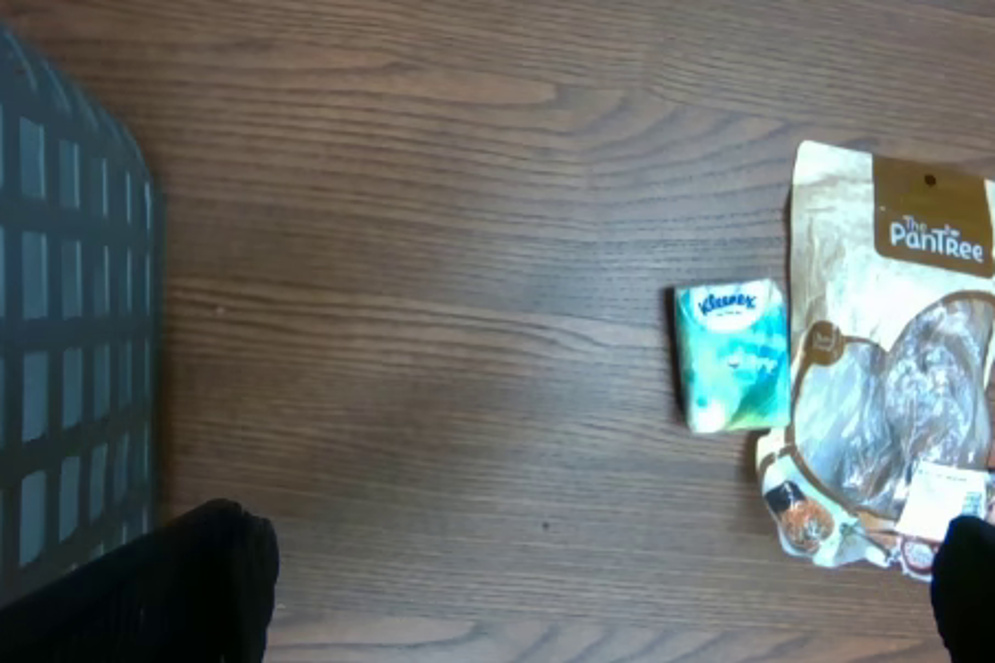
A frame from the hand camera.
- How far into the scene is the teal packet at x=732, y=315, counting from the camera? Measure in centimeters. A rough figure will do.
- 36cm.
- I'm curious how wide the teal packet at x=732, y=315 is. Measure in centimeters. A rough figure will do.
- My estimate is 5cm.
